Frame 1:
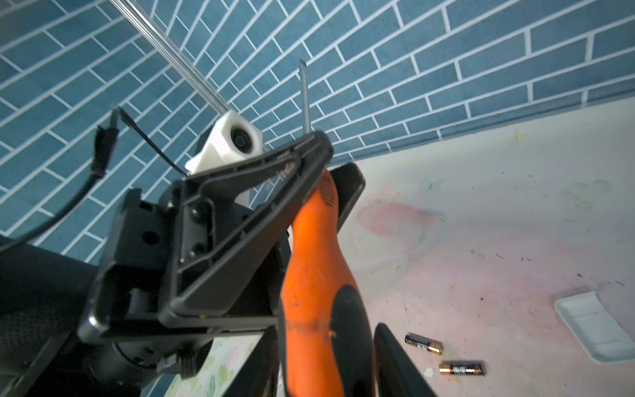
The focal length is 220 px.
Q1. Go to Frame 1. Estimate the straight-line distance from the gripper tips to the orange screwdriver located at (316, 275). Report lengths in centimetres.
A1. about 3.6 cm

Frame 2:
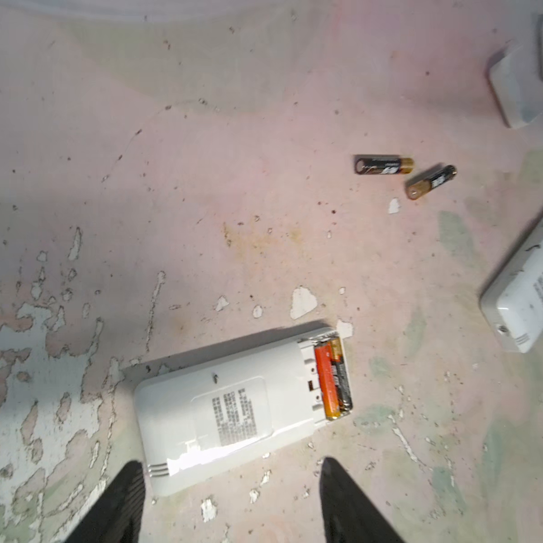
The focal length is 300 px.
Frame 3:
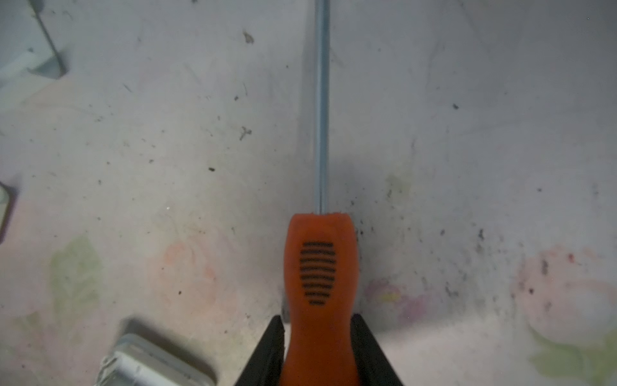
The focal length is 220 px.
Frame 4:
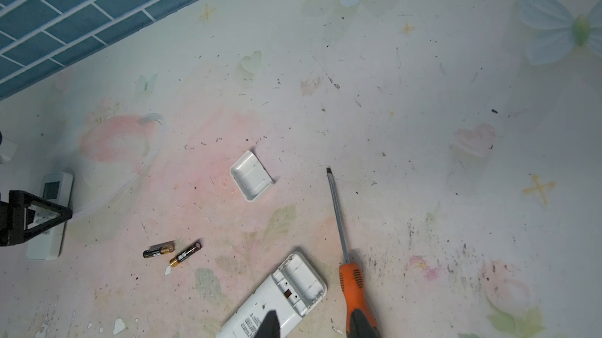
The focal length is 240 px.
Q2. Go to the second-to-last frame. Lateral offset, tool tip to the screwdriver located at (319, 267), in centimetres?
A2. right: 0.3 cm

